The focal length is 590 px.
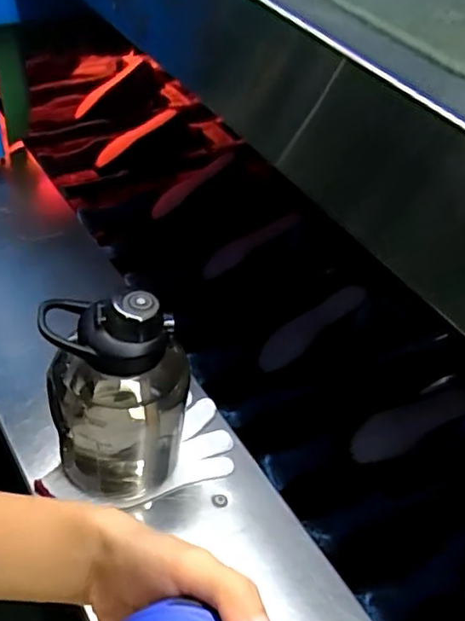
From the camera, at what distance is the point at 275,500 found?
623mm

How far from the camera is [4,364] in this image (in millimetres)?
738

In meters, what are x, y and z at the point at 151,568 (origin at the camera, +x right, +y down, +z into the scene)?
(-0.036, 0.115, 0.246)

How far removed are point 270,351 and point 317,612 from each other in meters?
0.386

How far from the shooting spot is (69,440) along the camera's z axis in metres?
0.611

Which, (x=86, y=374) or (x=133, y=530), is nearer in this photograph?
(x=133, y=530)

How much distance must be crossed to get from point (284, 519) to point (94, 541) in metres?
0.371

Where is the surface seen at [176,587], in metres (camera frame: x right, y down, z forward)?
(-0.024, 0.119, 0.238)

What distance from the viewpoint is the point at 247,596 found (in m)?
0.225

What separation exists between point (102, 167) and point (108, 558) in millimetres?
1031

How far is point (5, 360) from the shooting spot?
2.452ft

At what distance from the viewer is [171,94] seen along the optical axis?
57.68 inches

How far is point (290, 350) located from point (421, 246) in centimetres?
22.1

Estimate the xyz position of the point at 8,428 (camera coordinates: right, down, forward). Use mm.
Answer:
(-253, 134, 638)

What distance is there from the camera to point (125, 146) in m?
1.231

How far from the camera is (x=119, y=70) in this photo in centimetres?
143.3

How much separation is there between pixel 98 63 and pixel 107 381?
109.0 centimetres

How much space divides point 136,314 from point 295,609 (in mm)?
318

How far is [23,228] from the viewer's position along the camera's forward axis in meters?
0.955
